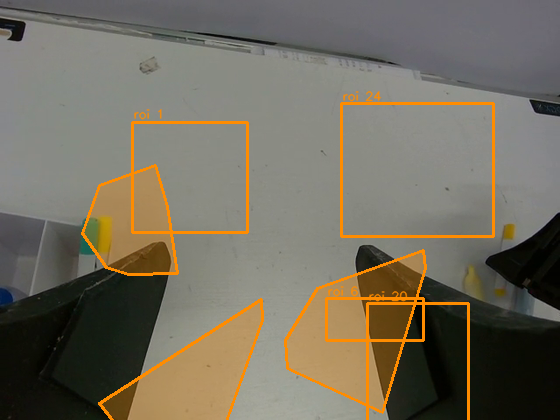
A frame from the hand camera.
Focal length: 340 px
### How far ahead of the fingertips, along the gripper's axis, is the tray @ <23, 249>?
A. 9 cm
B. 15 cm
A

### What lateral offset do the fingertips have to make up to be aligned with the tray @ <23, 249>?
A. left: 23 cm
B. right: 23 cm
A

